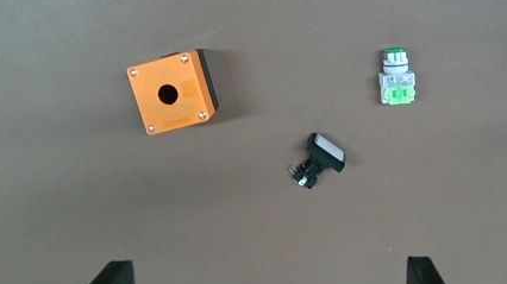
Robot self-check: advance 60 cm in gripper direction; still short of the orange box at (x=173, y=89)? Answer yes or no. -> no
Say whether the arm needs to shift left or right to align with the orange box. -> left
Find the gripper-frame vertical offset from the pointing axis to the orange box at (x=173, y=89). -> up 3.8 cm
